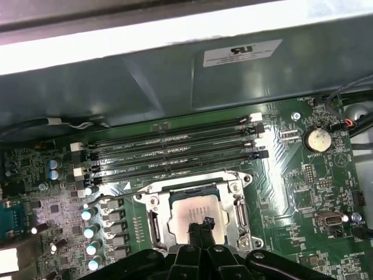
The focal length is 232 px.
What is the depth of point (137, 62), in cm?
8.8
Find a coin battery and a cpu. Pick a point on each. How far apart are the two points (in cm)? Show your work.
Coin battery: at (317, 139), depth ~ 19.8 cm
Cpu: at (185, 212), depth ~ 19.3 cm
Difference across the image ~ 12.9 cm
Depth difference = 19.8 - 19.3 = 0.5 cm
Straight-line distance = sqrt(difference across the image**2 + depth difference**2) = sqrt(12.9**2 + 0.5**2) = 12.9 cm
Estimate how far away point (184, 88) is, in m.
0.133
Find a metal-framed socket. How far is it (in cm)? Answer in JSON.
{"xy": [153, 224], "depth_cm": 19.6}
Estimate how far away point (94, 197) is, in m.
0.203
